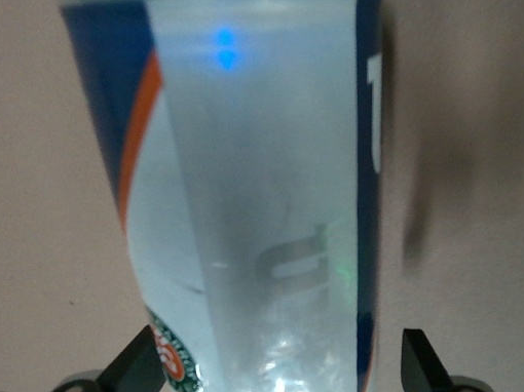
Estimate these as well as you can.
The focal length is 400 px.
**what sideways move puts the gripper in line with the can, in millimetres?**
Left by 4mm.

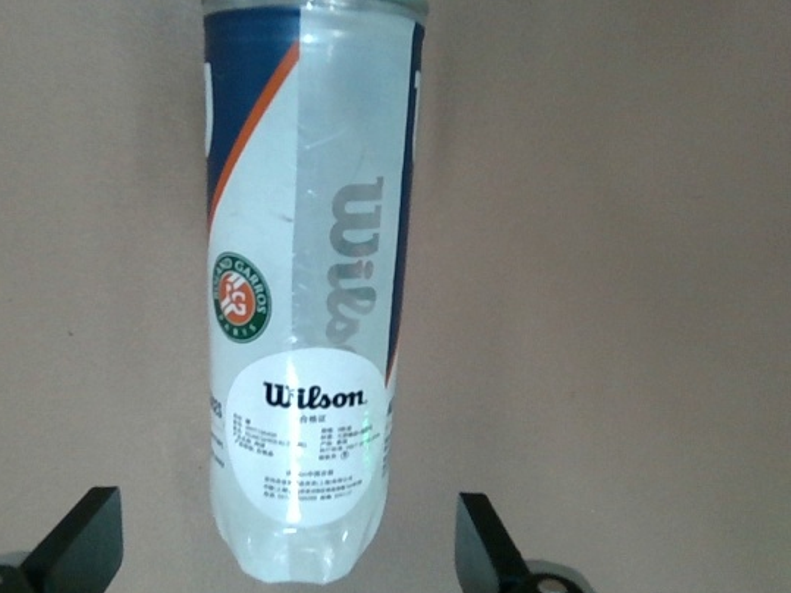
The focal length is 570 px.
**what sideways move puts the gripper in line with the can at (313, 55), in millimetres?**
Right by 7mm.

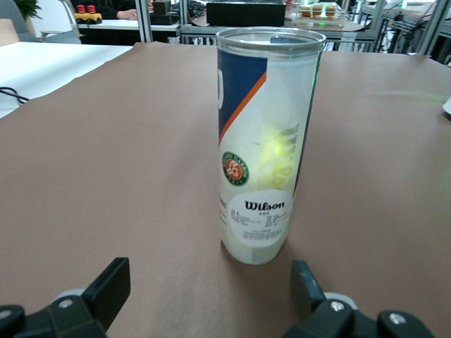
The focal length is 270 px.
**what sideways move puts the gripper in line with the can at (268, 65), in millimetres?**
Right by 35mm.

